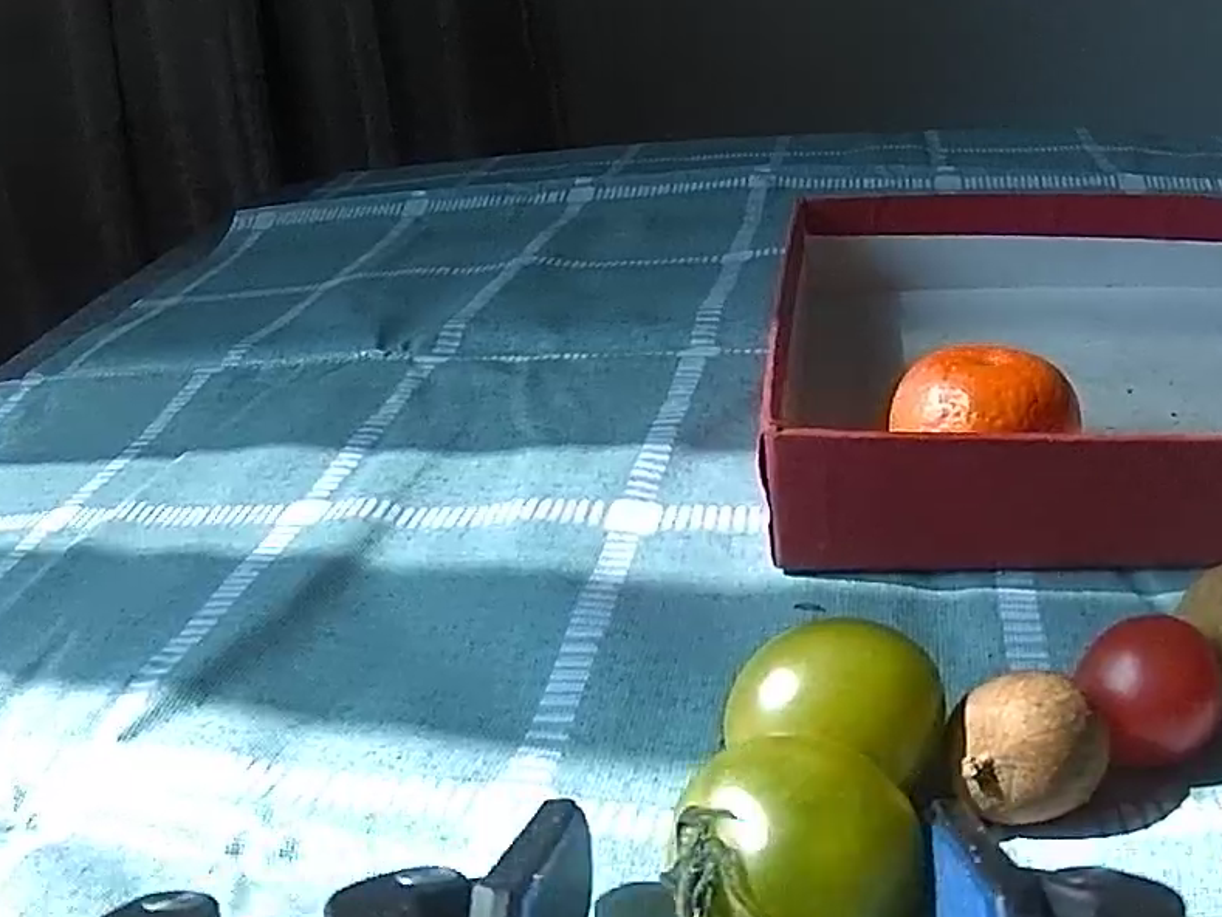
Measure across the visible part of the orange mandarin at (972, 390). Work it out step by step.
Physical size ≈ 4.0 cm
Edges: (895, 390), (1072, 390)
Size in the image = 1072 - 895 = 177 px
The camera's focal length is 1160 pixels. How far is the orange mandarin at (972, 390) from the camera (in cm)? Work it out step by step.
Distance from the camera = focal length * physical size / size in the image = 1160 * 4.0 / 177 = 26.2 cm
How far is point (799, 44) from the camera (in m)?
1.203
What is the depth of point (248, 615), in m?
0.244
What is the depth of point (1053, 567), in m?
0.244
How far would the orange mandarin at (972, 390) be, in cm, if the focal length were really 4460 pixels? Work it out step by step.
Distance from the camera = focal length * physical size / size in the image = 4460 * 4.0 / 177 = 100.8 cm
